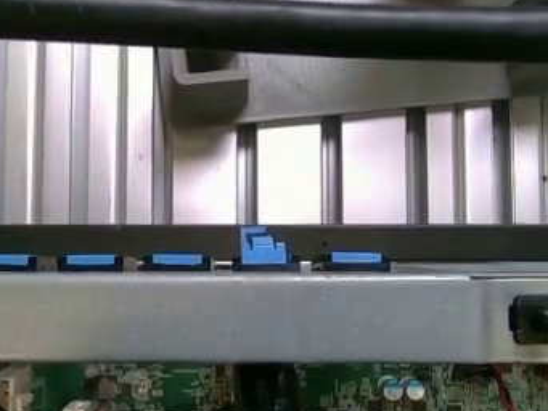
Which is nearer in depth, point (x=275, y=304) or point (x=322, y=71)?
Point (x=275, y=304).

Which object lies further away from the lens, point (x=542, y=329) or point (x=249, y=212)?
Point (x=249, y=212).

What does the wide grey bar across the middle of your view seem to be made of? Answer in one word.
Metal

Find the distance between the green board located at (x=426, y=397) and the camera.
27 cm.

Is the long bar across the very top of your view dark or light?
It is dark.

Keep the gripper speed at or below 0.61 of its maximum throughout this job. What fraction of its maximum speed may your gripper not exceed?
0.61 of maximum

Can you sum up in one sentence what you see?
I see what looks like the inside of an electronics case, with a metal bar across the middle, a row of blue pieces behind it, slotted metal at the back and a circuit board below.

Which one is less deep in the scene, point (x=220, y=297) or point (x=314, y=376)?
Point (x=220, y=297).

